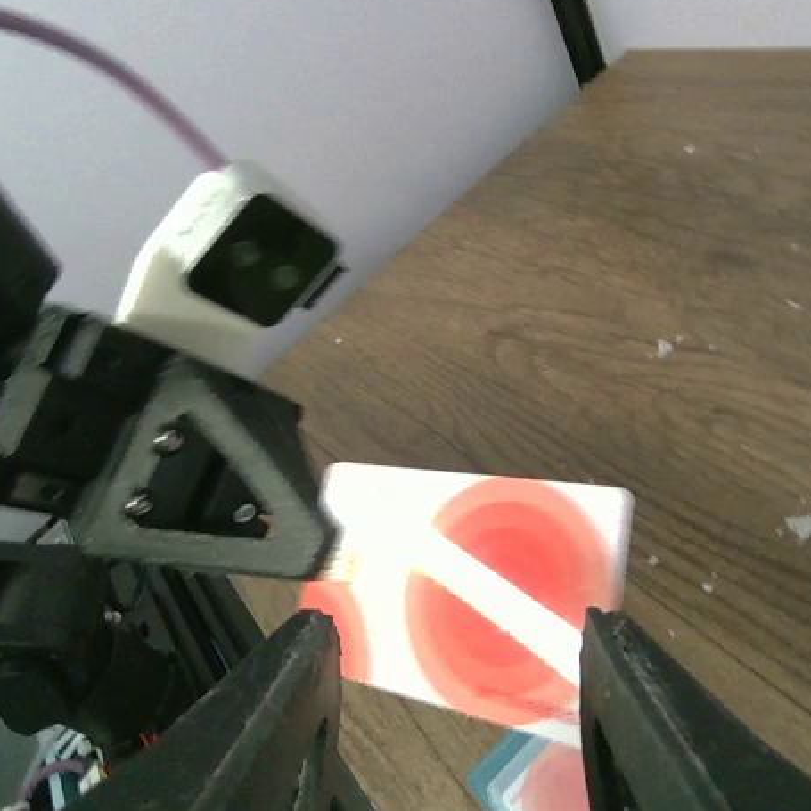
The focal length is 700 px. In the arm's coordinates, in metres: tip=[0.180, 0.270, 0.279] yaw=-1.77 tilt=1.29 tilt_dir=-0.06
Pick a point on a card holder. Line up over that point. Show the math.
Card holder: pixel (533, 792)
Where the gripper would land: below the image
Error right in the image ≈ -0.081 m
Error up in the image ≈ 0.064 m
Image right, in the arm's axes = (cos(yaw), sin(yaw)) = (cos(-1.77), sin(-1.77)) = (-0.198, -0.980)
Image up, in the arm's axes = (-sin(yaw), cos(yaw)) = (0.980, -0.198)
Move = error right × image right + error up × image up = -0.081 × (-0.198, -0.980) + 0.064 × (0.980, -0.198) = (0.079, 0.067) m
Target = tip + move = (0.180, 0.270) + (0.079, 0.067) = (0.259, 0.337) m
Distance to move = √(0.079² + 0.067²) = 0.104 m
Lined up already (within 0.02 m)? 0.104 ≥ 0.02, so no
